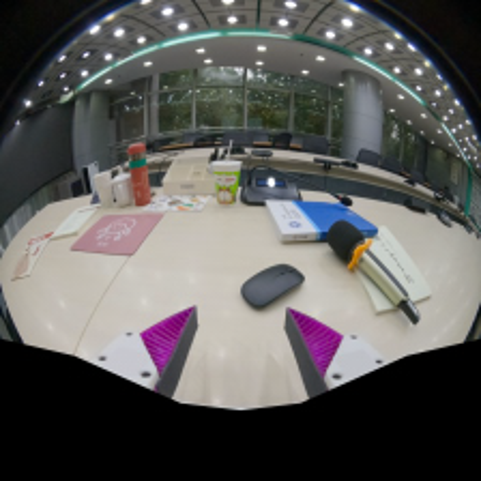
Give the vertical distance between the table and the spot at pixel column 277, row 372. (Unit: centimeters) around 0.0 cm
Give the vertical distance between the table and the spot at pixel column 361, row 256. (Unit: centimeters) around 4.5 cm
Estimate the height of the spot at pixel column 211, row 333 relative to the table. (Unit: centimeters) around 0.0 cm
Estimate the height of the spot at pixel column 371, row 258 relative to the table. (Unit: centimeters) around 4.8 cm
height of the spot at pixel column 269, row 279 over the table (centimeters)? around 1.7 cm
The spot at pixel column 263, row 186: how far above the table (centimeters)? around 4.4 cm
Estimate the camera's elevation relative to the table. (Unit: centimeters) around 23.1 cm
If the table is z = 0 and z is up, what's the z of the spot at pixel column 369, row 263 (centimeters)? around 4.1 cm
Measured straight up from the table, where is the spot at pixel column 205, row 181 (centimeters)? around 5.2 cm
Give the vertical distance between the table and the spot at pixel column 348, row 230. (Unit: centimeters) around 7.0 cm
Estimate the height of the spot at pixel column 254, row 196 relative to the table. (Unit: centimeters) around 2.4 cm
